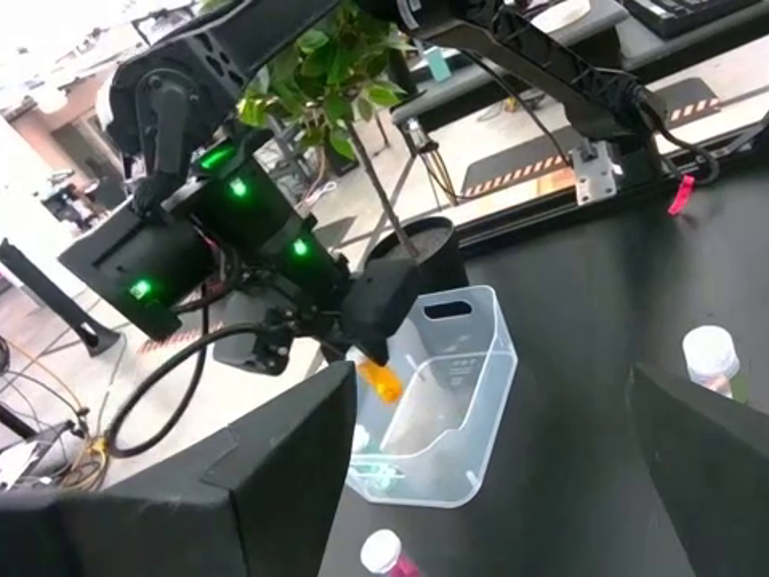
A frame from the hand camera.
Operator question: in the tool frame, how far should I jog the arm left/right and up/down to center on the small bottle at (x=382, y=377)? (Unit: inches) Left 2.8 inches; down 6.8 inches.
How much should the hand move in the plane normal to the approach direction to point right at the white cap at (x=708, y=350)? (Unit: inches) Right 6.7 inches; down 4.1 inches.
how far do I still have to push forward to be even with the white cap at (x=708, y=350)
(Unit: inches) 9.0 inches.
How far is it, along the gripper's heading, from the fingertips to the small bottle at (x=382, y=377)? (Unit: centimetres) 31.1 centimetres.
